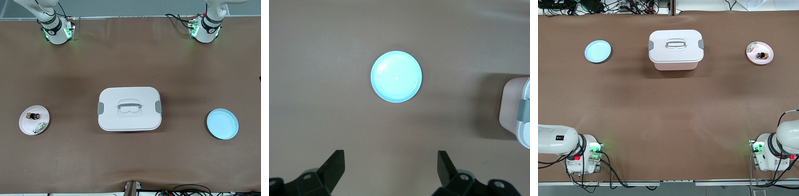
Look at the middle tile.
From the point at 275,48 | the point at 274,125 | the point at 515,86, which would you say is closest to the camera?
the point at 515,86

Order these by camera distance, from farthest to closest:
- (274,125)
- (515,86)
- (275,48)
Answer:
(274,125) → (275,48) → (515,86)

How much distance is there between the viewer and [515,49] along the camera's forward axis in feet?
1.895

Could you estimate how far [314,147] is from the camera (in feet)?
2.083

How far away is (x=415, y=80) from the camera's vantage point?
1.927 feet

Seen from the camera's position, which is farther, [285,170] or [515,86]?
[285,170]

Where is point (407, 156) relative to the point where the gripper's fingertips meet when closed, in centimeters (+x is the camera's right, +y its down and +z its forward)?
(3.6, 16.6, 47.4)

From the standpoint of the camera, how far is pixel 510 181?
2.146 ft

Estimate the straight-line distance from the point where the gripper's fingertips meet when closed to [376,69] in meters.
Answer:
0.457

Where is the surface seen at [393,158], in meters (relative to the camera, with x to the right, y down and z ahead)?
(-0.031, 0.240, 0.641)

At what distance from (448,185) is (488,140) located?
0.635 meters

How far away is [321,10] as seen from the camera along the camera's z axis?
560 mm

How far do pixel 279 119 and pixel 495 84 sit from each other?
2.797 feet

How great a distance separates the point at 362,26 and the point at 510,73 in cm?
57.6

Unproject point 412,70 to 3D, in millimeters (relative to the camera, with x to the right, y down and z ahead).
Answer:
(42, -106, 583)

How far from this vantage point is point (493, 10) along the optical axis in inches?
22.00

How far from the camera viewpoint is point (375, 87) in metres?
0.586

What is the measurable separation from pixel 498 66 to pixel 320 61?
666 millimetres

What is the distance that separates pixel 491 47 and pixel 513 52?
0.284 feet

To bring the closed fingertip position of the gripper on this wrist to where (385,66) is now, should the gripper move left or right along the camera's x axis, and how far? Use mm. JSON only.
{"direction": "left", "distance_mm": 45}

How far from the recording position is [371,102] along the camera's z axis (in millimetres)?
608

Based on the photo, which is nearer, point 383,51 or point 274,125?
point 383,51

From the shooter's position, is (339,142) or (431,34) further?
(339,142)

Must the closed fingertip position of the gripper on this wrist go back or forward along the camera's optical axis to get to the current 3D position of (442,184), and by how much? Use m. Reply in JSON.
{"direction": "back", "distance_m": 0.029}

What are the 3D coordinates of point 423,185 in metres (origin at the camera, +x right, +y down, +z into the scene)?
(0.096, 0.359, 0.658)

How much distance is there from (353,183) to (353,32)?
59.8cm

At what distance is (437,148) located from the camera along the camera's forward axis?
633 mm
